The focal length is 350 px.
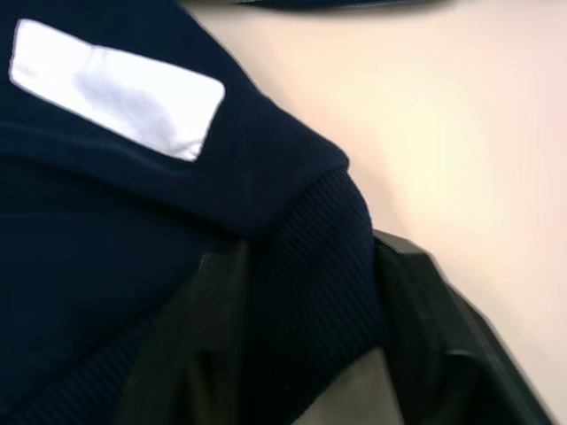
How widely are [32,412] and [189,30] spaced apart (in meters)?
0.105

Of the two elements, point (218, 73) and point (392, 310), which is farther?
point (218, 73)

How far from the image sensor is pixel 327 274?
0.245 feet

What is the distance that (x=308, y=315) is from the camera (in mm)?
73

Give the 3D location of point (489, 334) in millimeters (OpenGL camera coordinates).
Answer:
(37, -21, -60)

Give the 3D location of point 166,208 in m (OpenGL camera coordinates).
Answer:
(-0.030, 0.001, -0.093)

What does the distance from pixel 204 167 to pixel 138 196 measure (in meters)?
0.019

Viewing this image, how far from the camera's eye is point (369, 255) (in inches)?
2.93

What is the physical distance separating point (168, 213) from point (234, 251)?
0.101 feet

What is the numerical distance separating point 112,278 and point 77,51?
7.2cm

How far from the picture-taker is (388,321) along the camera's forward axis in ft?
0.224

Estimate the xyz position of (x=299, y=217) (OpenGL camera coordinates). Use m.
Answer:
(0.005, -0.001, -0.084)

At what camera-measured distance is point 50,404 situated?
6.5cm

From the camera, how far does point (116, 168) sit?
0.097 metres

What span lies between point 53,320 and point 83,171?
4.1 cm

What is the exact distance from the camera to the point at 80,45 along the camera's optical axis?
106 mm

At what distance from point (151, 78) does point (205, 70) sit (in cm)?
1.6

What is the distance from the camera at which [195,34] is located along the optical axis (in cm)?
10.7

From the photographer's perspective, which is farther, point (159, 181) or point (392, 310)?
point (159, 181)

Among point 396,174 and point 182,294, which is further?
point 396,174

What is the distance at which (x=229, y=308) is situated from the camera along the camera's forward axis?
6.2cm
